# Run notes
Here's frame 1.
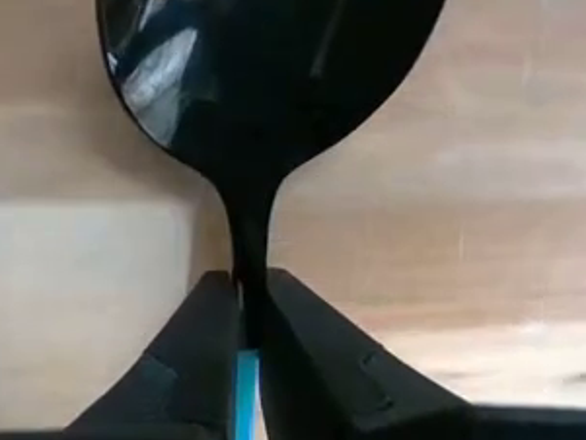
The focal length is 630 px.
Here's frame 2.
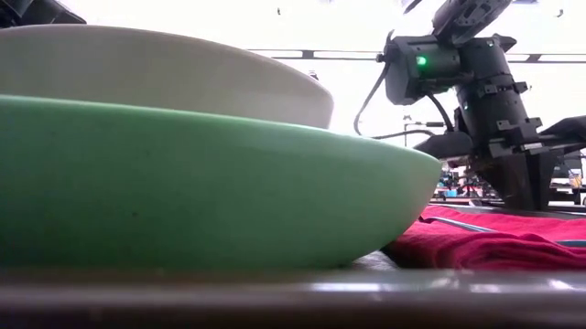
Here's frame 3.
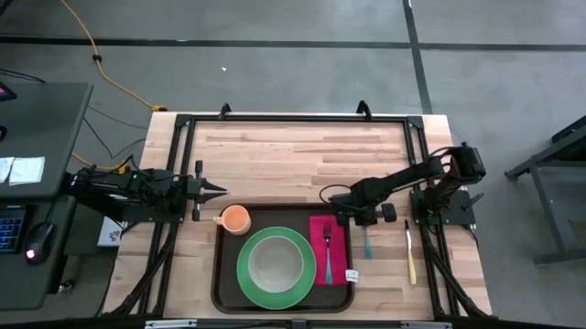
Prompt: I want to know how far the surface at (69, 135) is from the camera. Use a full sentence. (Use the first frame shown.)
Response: The image puts the surface at (69, 135) at a depth of 0.094 m.

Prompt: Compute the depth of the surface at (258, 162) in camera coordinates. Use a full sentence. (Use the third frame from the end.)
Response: The distance from the camera to the surface at (258, 162) comes out to 0.099 m.

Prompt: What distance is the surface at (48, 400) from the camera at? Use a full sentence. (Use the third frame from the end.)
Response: From the lens, the surface at (48, 400) is about 0.121 m away.

